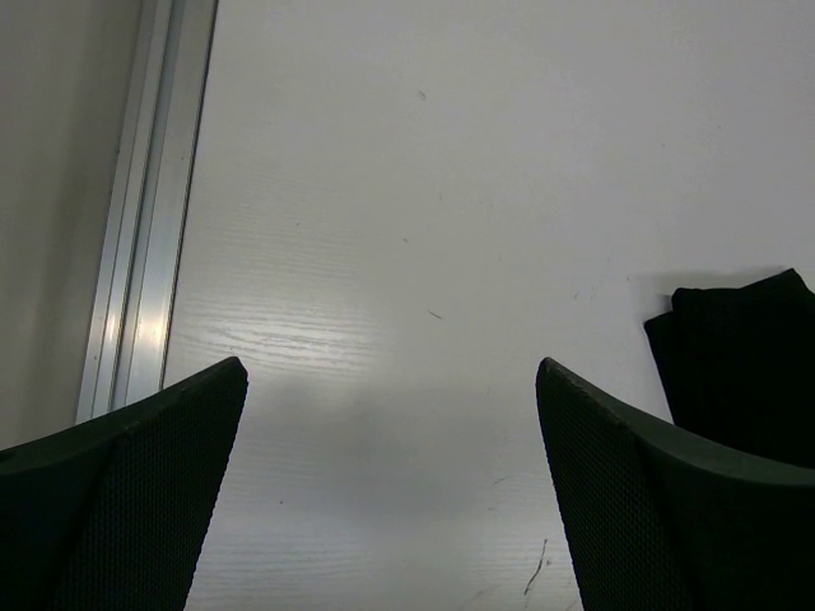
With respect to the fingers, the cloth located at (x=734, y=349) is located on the right.
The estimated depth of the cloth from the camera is 406 millimeters.
